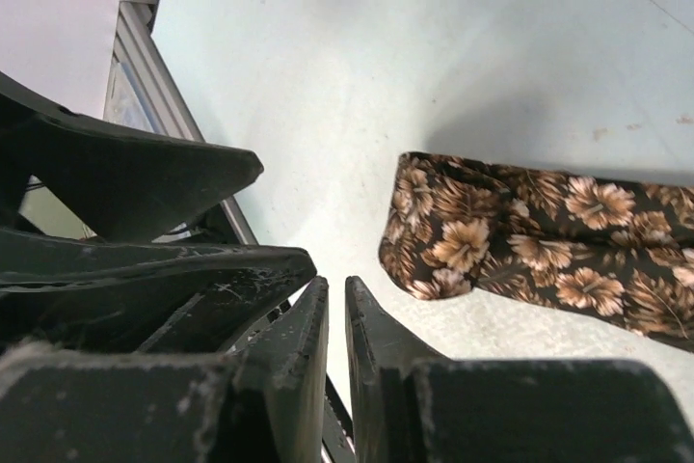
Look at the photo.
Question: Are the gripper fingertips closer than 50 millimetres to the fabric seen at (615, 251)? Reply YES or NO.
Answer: NO.

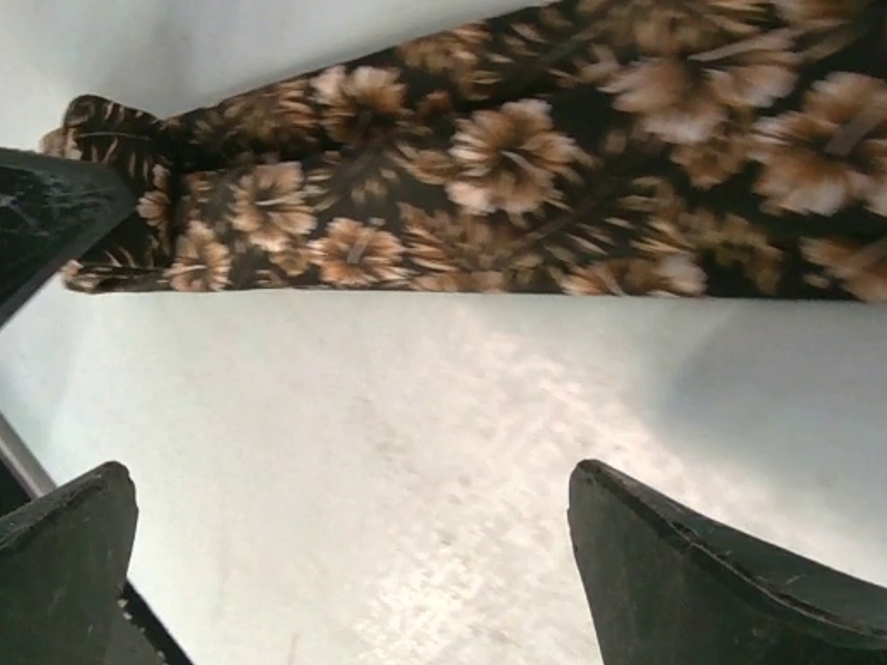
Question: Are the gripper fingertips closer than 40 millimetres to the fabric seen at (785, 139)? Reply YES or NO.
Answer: NO.

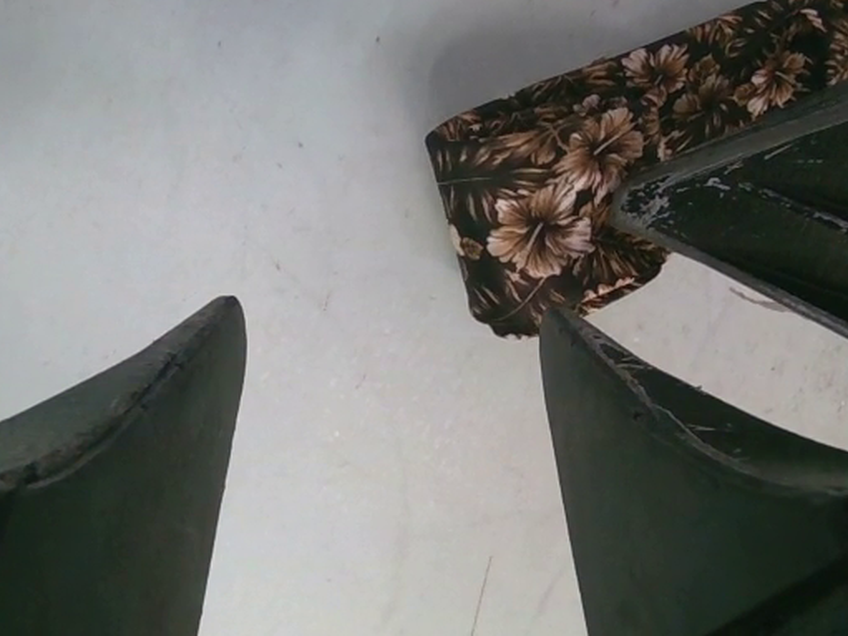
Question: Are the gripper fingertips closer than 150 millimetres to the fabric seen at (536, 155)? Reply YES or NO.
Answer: YES.

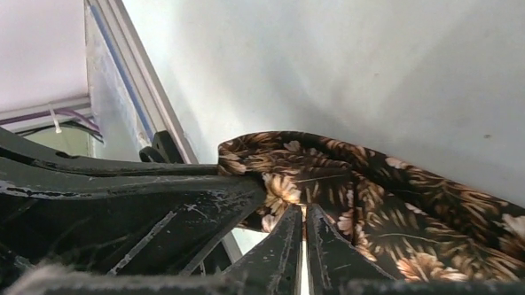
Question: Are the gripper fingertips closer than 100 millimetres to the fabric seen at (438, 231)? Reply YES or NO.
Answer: YES.

